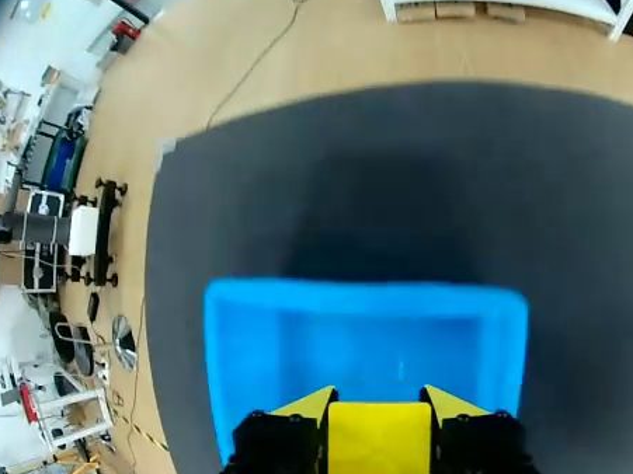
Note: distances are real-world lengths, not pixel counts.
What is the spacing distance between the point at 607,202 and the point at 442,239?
0.133 meters

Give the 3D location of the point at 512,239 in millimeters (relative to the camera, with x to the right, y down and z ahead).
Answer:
(126, -2, 162)

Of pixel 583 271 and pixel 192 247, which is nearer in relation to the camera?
pixel 583 271

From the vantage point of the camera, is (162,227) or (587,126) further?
(162,227)

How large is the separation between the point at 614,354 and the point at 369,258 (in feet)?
0.653

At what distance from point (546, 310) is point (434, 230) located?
0.313 feet

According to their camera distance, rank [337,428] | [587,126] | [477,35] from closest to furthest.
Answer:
[337,428], [587,126], [477,35]

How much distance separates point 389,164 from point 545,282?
13.7 centimetres

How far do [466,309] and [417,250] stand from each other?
0.082 metres

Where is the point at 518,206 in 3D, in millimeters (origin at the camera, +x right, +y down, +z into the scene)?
(132, -25, 163)

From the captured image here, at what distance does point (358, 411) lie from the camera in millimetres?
92

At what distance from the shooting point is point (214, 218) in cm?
26.5

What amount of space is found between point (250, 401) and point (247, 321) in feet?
0.188

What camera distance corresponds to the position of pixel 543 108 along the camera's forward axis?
162 millimetres

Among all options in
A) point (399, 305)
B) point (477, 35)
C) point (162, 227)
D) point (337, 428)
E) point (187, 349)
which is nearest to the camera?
point (337, 428)

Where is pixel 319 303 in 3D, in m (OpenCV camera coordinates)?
(0.001, 0.031, 0.137)

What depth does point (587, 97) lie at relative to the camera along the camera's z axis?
145 mm

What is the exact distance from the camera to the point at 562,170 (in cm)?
15.2

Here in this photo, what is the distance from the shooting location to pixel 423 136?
0.648 feet

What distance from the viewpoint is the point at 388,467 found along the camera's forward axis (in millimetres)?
76

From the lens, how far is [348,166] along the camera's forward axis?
0.217 meters

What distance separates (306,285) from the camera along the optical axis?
0.140 m

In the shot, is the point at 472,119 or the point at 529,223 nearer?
the point at 529,223
